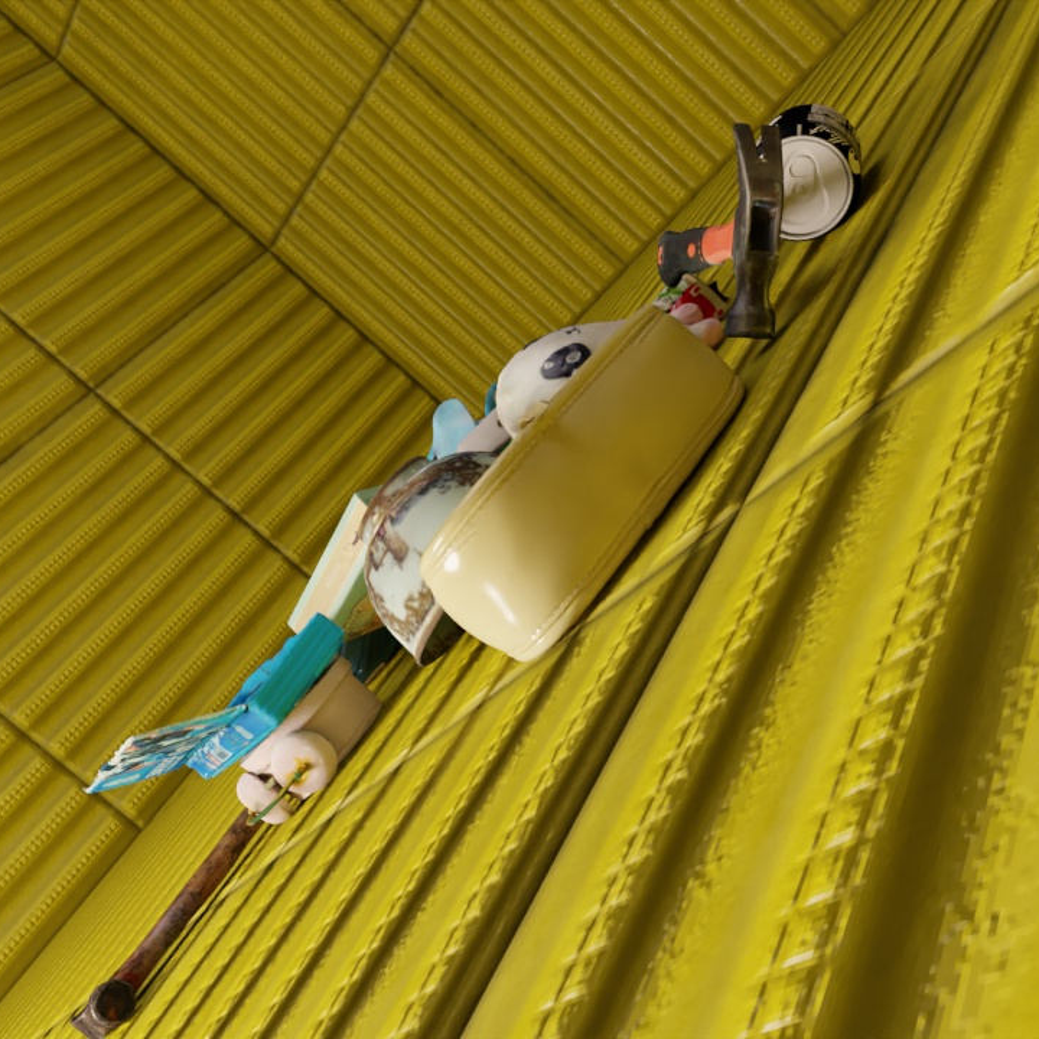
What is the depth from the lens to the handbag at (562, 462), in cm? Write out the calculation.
Edges: (701, 338), (465, 631)
Physical size across the line of sight ≈ 21.7 cm
Size in pixels = √((701 − 465)² + (631 − 338)²) = 376 px
Focal length ≈ 1320 px
Depth = focal length × physical size / size in pixels = 1320 × 21.7 / 376 = 76.2 cm
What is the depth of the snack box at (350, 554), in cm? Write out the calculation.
Edges: (444, 455), (351, 639)
Physical size across the line of sight ≈ 16.8 cm
Size in pixels = √((444 − 351)² + (639 − 455)²) = 206 px
Depth = focal length × physical size / size in pixels = 1320 × 16.8 / 206 = 107.7 cm
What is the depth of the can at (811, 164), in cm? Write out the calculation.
Edges: (810, 104), (820, 237)
Physical size across the line of sight ≈ 9.7 cm
Size in pixels = √((820 − 810)² + (237 − 104)²) = 133 px
Depth = focal length × physical size / size in pixels = 1320 × 9.7 / 133 = 96.3 cm
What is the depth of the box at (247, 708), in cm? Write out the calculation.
Edges: (91, 794), (343, 630)
Physical size across the line of sight ≈ 23.1 cm
Size in pixels = √((343 − 91)² + (794 − 630)²) = 301 px
Depth = focal length × physical size / size in pixels = 1320 × 23.1 / 301 = 101.3 cm
